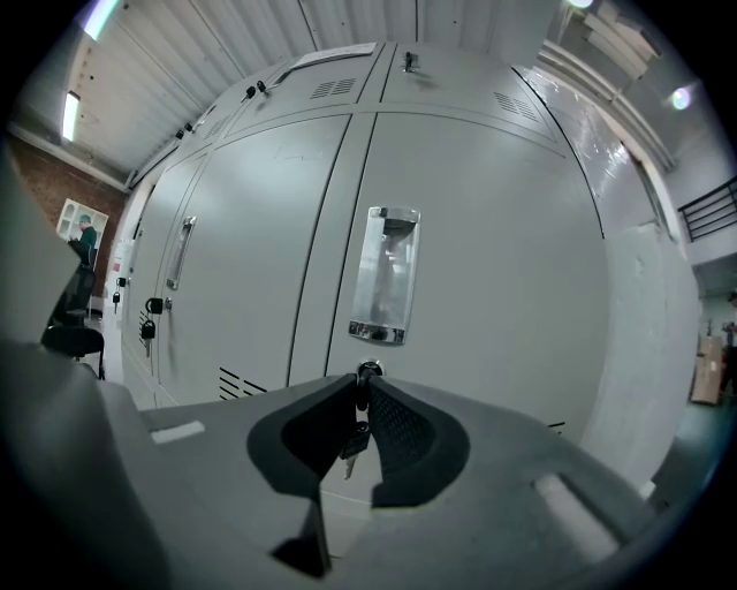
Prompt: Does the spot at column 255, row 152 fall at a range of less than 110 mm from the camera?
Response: No.

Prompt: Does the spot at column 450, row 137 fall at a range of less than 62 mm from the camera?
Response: No.

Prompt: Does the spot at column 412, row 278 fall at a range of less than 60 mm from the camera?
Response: No.

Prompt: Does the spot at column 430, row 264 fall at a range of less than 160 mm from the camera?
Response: Yes.

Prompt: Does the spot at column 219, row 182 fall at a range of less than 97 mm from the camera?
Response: No.

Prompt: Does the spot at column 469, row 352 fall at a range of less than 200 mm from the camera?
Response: Yes.

